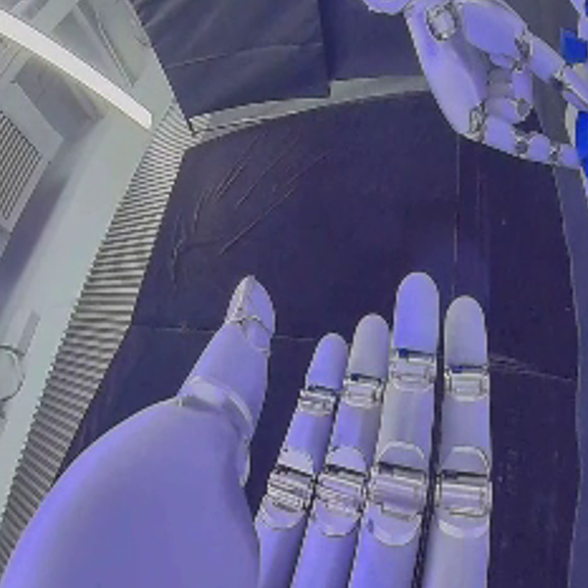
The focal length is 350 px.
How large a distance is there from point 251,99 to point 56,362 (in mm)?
1270

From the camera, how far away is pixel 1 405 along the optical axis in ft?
4.447

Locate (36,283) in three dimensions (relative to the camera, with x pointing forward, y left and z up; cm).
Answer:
(168.7, 151.7, 13.6)

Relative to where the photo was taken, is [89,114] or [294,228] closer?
[294,228]

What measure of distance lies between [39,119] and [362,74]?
2.149 m

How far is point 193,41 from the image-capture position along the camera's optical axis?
1.205 m

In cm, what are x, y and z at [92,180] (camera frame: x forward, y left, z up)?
(194.5, 124.2, 65.4)

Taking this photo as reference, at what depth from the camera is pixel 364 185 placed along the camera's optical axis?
1.013 m

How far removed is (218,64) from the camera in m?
1.257

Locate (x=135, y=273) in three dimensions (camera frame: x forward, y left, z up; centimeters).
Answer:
(130.6, 63.9, 8.9)

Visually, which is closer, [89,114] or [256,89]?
[256,89]

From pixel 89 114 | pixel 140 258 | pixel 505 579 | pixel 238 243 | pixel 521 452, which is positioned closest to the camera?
pixel 505 579

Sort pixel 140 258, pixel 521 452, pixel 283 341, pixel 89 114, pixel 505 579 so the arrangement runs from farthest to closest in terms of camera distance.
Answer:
pixel 89 114
pixel 140 258
pixel 283 341
pixel 521 452
pixel 505 579

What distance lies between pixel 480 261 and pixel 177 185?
3.793 ft

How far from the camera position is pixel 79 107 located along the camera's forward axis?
7.449 ft

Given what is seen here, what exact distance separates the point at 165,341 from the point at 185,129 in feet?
3.169

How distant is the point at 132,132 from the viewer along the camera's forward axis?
198.5cm

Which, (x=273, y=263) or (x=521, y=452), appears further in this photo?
(x=273, y=263)

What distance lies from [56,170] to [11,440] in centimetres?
164.2

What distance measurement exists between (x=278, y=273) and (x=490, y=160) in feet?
2.154

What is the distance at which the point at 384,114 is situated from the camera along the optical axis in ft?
3.708

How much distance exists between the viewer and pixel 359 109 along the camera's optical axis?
1.187 meters

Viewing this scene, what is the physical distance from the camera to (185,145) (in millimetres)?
1537
